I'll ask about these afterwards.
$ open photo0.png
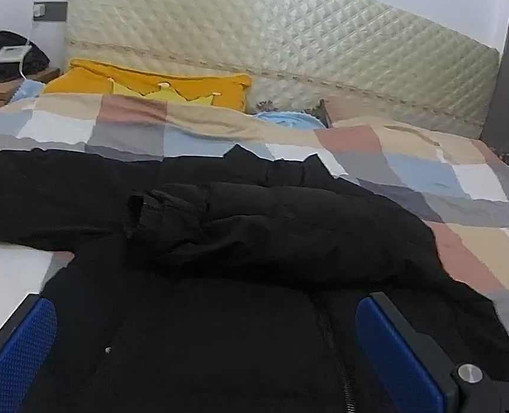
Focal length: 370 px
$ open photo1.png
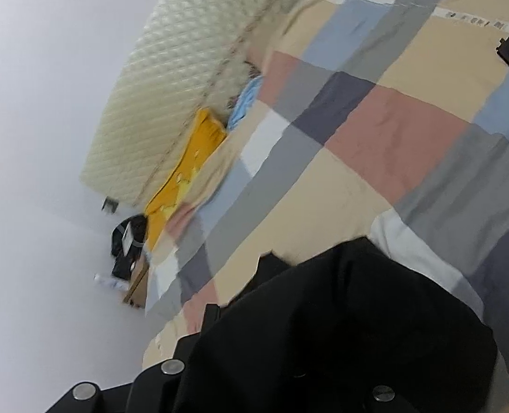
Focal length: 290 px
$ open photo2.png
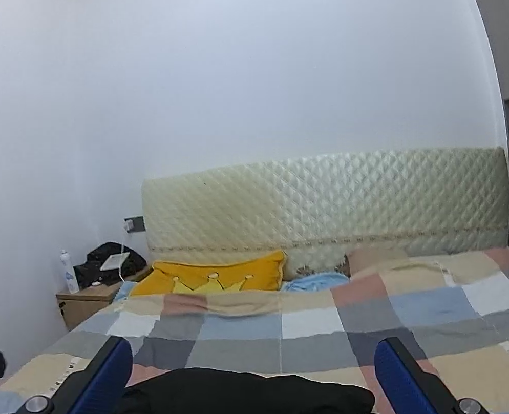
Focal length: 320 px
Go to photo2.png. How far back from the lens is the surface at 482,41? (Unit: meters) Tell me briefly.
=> It's roughly 1.034 m from the lens.
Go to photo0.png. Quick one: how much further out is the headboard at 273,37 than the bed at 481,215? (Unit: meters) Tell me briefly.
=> Approximately 0.315 m.
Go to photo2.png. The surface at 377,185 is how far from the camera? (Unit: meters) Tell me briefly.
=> Estimated at 1.210 m.
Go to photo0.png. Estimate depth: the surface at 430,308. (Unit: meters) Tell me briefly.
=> 0.426 m.
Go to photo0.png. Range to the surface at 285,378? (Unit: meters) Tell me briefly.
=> It's 0.285 m away.
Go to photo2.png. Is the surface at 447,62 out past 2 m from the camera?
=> No
